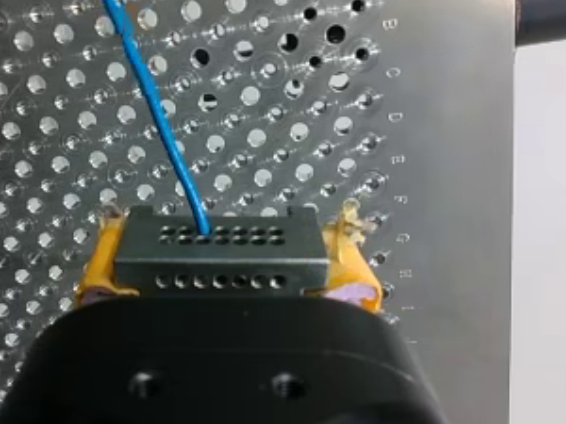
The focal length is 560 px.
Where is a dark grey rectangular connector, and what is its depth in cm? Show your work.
Pixel: (261, 257)
Edges: (117, 251), (325, 251)
Apparent size = 325 - 117 = 208 px
Physical size ≈ 4.2 cm
Distance = focal length · physical size / apparent size = 560 · 4.2 / 208 = 11.3 cm
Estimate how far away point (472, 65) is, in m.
0.243
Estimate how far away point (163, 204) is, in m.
0.289
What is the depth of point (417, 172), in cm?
26.4
